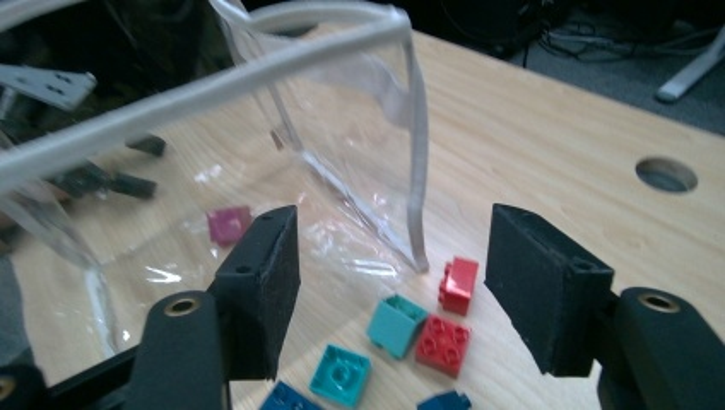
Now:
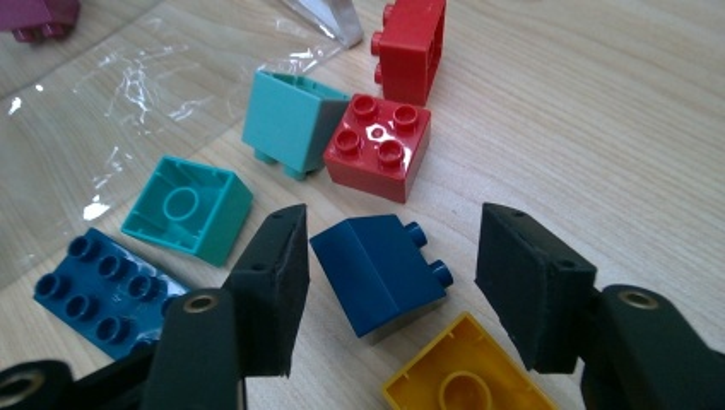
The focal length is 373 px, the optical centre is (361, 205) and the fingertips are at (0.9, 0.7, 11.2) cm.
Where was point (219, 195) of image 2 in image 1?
[361, 372]
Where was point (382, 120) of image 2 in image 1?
[447, 334]
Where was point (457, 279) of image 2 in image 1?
out of view
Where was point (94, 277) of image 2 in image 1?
out of view
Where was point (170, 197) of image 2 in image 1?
[332, 369]
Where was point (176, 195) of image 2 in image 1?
[336, 368]
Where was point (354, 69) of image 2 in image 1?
[423, 287]
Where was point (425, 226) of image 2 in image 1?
[469, 395]
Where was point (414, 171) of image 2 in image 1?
[462, 361]
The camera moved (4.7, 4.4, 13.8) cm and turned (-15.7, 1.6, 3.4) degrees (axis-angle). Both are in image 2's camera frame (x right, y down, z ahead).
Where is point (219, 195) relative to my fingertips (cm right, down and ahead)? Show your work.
Match in image 1: (361, 372)
Lens distortion: small
Corrected for the turn = (361, 372) rotated by (15.7, -1.6, -3.4) degrees = (357, 260)
Parallax in x = 357 − 219 = 138 px
Pixels from centre = 357 − 361 = -4 px
Depth = (focal length × move right − pixels from centre × move ahead) ÷ parallax = (373 × 4.7 − (-4) × 13.8) ÷ 138 = (1753.1 − (-55.2)) ÷ 138 = 1808.3 ÷ 138 = 13.1 cm
Right of the camera = (x − centre x) × depth ÷ focal length = (219 − 361) × 13.1 ÷ 373 = -5.0 cm
Down from the camera = (y − centre y) × depth ÷ focal length = (195 − 205) × 13.1 ÷ 373 = -0.4 cm
From the fingertips = (right, down, depth) − fingertips = (-5.0, -0.4, 13.1) − (0.9, 0.7, 11.2) = (-5.9, -1.1, 1.9) cm
Would the fingertips close on that exact spot? no
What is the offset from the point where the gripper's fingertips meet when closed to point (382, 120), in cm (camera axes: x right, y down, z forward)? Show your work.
Match in image 1: (447, 334)
Lens distortion: small
Corrected for the turn = (447, 334) rotated by (15.7, -1.6, -3.4) degrees = (436, 222)
Parallax in y = 222 − 120 = 102 px
Pixels from centre = 222 − 205 = 17 px
Depth = (focal length × move down − pixels from centre × move ahead) ÷ parallax = (373 × 4.4 − 17 × 13.8) ÷ 102 = (1641.2 − 234.6) ÷ 102 = 1406.6 ÷ 102 = 13.8 cm
Right of the camera = (x − centre x) × depth ÷ focal length = (382 − 361) × 13.8 ÷ 373 = 0.8 cm
Down from the camera = (y − centre y) × depth ÷ focal length = (120 − 205) × 13.8 ÷ 373 = -3.1 cm
From the fingertips = (right, down, depth) − fingertips = (0.8, -3.1, 13.8) − (0.9, 0.7, 11.2) = (-0.1, -3.8, 2.6) cm
Would the fingertips close on that exact spot? no
